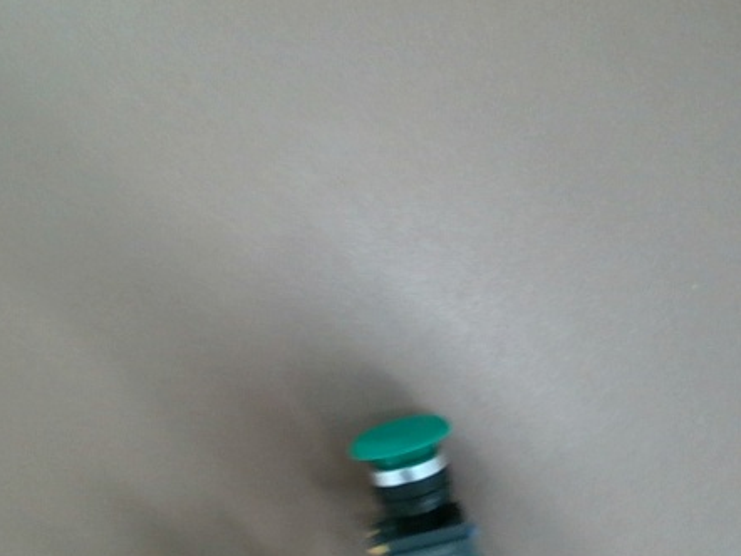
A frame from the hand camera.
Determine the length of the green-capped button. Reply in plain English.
About 37 mm.
